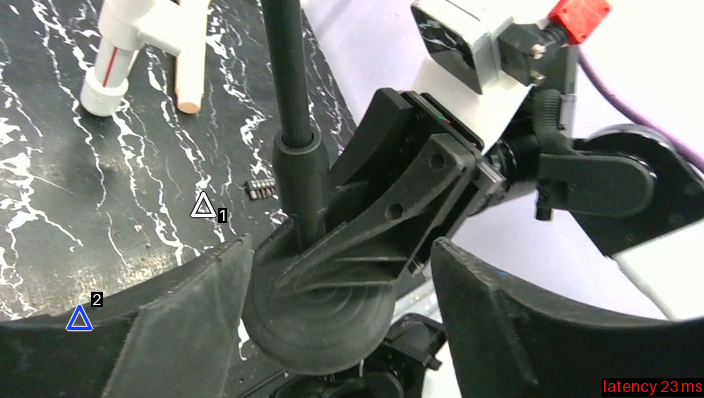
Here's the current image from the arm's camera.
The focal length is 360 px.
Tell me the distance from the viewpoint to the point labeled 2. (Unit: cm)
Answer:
Close to 6.8 centimeters.
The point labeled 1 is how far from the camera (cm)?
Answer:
Looks like 40.8 centimeters.
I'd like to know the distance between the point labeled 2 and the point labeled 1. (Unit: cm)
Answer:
Roughly 35.8 centimeters in a straight line.
